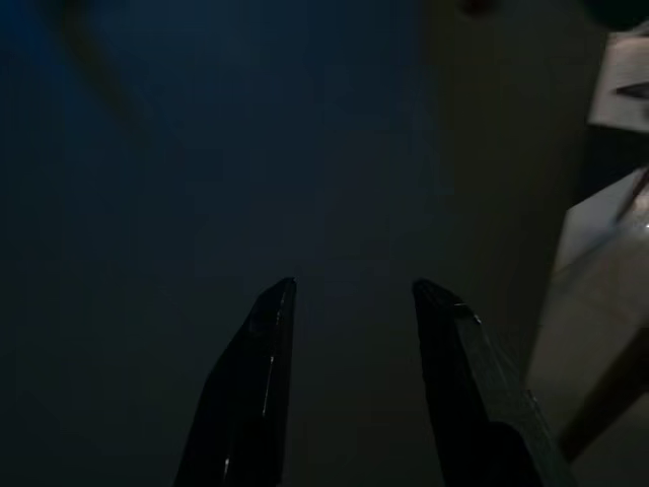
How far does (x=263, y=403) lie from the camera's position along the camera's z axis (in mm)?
69

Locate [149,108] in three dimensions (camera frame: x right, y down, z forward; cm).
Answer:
(-7.2, -5.5, 16.7)

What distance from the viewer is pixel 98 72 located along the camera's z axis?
5.98 inches

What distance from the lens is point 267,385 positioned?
0.073 m

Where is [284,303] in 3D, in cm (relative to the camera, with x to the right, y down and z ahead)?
(-0.9, 1.4, 9.5)

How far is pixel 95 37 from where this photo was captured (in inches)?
5.77

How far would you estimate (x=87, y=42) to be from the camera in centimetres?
14.6

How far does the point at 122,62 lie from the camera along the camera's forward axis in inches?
6.08

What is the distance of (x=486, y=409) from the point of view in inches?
2.59

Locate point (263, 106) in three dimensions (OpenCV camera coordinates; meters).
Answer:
(-0.029, -0.065, 0.196)

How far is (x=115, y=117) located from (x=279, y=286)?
0.111 m

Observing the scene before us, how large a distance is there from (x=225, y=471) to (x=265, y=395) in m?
0.013

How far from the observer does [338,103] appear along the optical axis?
0.219 meters

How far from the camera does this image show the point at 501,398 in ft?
0.221
